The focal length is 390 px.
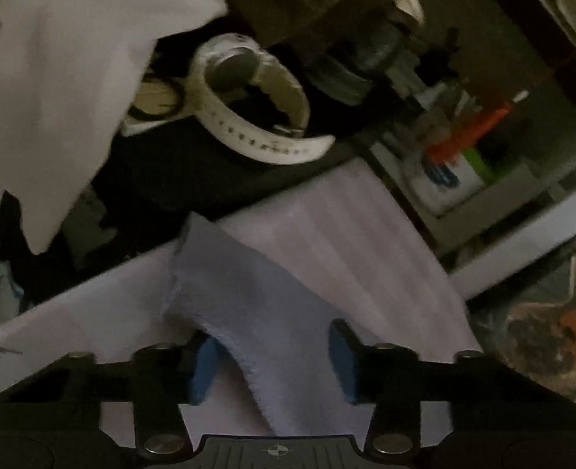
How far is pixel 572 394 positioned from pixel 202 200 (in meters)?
0.462

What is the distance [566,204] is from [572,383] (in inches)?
8.30

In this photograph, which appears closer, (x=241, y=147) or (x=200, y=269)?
(x=200, y=269)

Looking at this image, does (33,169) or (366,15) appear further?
(366,15)

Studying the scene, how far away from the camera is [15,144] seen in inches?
6.40

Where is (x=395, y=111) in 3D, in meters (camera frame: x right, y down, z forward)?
(0.119, -0.136, 0.406)

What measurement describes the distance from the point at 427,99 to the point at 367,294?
0.359m

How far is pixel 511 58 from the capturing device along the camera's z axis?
1.702 feet

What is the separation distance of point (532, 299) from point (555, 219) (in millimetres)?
91

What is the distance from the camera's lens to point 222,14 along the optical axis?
21.4 centimetres

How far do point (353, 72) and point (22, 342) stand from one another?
0.274 m

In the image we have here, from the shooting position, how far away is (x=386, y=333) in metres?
0.267

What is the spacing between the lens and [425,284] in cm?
36.4

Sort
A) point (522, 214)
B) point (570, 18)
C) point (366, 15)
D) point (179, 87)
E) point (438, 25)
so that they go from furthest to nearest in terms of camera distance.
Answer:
point (438, 25) > point (522, 214) > point (570, 18) > point (366, 15) > point (179, 87)

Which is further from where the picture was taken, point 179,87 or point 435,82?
point 435,82

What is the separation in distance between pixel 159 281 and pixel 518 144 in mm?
509

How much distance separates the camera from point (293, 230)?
253 millimetres

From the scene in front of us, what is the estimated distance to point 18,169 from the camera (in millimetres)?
168

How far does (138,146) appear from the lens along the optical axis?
7.14 inches

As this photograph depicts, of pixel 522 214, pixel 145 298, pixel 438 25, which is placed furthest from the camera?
pixel 438 25

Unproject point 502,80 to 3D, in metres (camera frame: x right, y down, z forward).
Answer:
(0.347, -0.248, 0.526)

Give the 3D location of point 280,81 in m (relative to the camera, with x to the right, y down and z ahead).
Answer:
(-0.005, -0.095, 0.230)

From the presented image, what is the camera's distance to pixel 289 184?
0.875ft
